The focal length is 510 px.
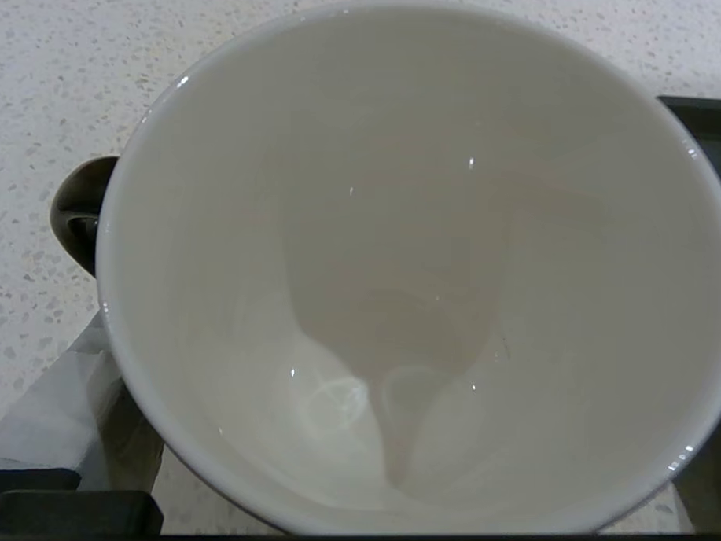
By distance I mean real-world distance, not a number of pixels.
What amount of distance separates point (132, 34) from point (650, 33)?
0.25m

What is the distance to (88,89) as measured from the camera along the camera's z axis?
22.8 cm

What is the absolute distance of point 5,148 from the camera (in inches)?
8.30

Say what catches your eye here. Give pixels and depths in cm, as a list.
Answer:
- mug [421,245]: 14.0 cm

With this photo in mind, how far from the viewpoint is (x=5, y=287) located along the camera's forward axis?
0.18 m

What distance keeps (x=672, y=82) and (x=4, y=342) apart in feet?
0.94

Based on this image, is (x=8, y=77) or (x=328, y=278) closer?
(x=328, y=278)

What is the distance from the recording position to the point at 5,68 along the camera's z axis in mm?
235

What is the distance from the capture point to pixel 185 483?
146 mm

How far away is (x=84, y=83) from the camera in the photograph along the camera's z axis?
0.23 m

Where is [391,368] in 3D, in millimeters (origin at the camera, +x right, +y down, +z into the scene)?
(10, 30, 156)

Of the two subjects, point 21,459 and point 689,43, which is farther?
point 689,43

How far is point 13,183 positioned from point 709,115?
0.29m

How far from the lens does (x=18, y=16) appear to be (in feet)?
0.83

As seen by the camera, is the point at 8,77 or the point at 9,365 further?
the point at 8,77

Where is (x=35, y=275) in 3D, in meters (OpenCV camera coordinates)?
(-0.118, 0.002, 0.182)

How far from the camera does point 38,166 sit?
206 millimetres
